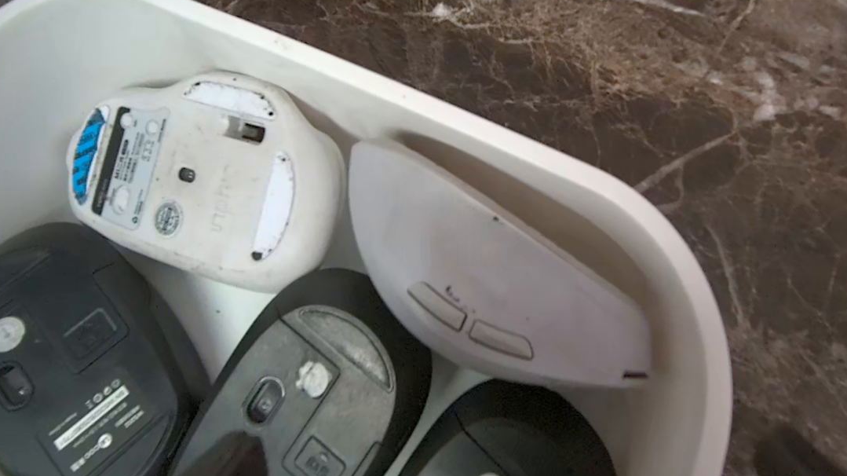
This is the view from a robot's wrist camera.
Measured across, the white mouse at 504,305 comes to 4 cm.
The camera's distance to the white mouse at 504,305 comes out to 14 cm.
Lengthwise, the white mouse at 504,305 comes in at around 9 cm.
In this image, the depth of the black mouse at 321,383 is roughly 16 cm.
